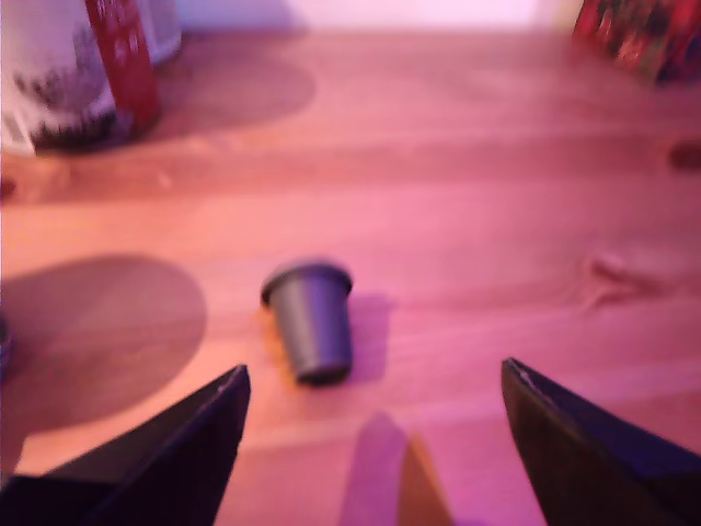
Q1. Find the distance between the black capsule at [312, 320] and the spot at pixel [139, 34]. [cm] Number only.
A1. 21.3

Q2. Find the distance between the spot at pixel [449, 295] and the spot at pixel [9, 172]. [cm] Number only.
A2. 24.5

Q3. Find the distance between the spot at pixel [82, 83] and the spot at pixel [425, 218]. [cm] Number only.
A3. 19.3

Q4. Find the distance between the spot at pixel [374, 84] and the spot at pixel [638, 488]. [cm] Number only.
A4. 34.3

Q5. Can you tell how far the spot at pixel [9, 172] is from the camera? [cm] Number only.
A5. 27.1

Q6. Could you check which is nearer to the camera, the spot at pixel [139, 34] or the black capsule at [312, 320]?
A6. black capsule at [312, 320]

